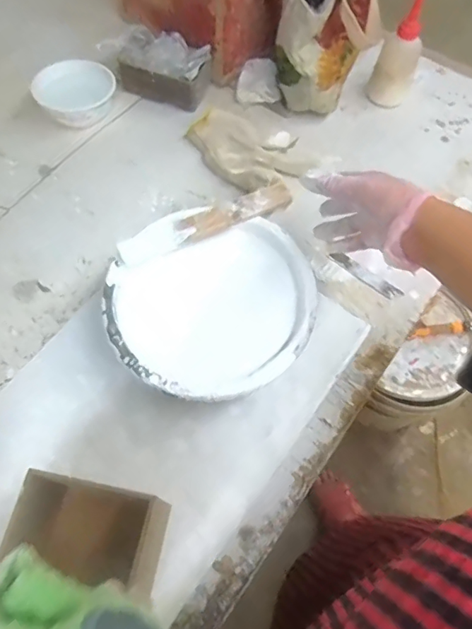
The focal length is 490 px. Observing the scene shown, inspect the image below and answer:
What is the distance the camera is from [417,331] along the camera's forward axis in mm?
1012

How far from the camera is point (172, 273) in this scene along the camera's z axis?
0.530m

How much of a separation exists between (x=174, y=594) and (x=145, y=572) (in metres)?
0.033

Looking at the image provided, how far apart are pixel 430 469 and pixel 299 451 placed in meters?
0.802

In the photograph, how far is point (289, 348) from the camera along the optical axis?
0.495 metres

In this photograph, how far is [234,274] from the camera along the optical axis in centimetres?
53.8

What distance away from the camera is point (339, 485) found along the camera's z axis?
1127 mm

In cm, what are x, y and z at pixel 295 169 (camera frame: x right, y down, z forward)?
(8.4, -20.4, 68.8)

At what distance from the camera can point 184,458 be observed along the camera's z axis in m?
0.522

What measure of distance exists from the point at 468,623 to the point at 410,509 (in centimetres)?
109.8

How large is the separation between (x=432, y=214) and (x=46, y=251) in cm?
47.5

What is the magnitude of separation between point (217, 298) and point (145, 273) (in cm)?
8.1

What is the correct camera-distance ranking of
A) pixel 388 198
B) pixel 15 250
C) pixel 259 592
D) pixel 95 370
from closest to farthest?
1. pixel 388 198
2. pixel 95 370
3. pixel 15 250
4. pixel 259 592

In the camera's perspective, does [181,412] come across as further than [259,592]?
No

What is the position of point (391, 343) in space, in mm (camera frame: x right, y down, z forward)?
(186, 34, 586)

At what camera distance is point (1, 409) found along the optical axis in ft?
1.822

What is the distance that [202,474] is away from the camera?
51.5cm

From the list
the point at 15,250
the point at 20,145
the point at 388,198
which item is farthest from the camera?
the point at 20,145

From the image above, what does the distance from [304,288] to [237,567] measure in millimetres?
292

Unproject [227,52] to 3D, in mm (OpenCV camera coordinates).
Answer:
(-12, -391, 731)

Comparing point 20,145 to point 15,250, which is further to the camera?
point 20,145

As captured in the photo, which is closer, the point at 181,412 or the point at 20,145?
the point at 181,412

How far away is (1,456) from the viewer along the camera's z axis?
1.727 feet
